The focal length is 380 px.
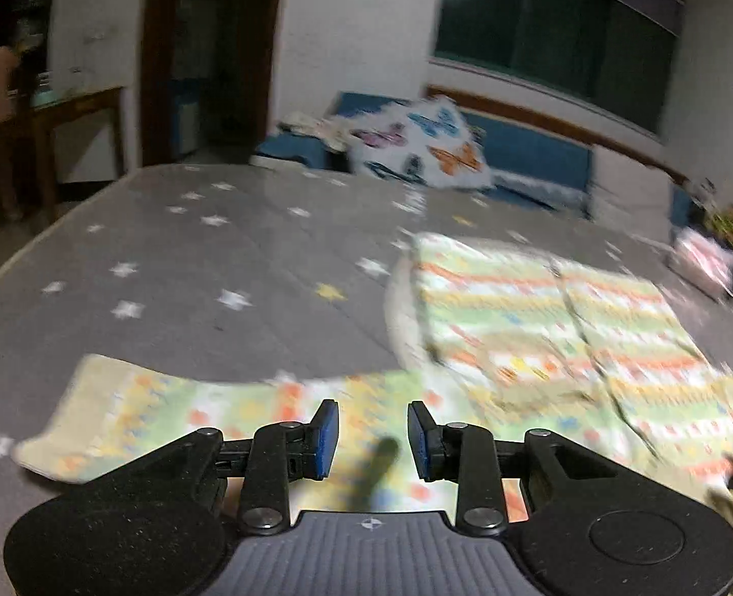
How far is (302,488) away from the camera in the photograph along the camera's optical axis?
0.536 feet

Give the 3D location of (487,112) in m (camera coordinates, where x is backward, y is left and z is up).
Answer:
(-1.945, -0.695, 1.089)

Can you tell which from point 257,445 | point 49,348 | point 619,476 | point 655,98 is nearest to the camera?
point 619,476

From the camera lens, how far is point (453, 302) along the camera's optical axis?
323 mm

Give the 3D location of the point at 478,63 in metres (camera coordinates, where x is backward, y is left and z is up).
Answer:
(-2.186, -0.764, 1.637)

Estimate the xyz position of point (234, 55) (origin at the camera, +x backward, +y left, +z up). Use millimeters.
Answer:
(-3101, 1340, 2470)

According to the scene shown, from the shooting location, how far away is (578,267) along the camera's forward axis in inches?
16.63

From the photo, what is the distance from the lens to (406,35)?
1.598m

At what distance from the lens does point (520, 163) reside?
176.8 centimetres

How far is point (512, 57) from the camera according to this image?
213.8cm

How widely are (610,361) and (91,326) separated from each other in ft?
1.420

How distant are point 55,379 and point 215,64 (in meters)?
4.091

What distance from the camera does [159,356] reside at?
227mm

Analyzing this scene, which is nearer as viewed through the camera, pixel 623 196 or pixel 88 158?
pixel 623 196

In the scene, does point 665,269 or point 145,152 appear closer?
point 665,269

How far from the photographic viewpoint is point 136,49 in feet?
5.089

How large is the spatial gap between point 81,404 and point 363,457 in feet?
0.576

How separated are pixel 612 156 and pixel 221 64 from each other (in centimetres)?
357.7

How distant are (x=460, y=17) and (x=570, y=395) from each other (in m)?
2.704

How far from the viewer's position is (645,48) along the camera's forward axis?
1850mm

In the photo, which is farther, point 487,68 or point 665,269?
point 487,68

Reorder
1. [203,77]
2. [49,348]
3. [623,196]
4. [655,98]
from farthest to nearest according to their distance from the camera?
[203,77]
[655,98]
[623,196]
[49,348]

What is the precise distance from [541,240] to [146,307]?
479 millimetres
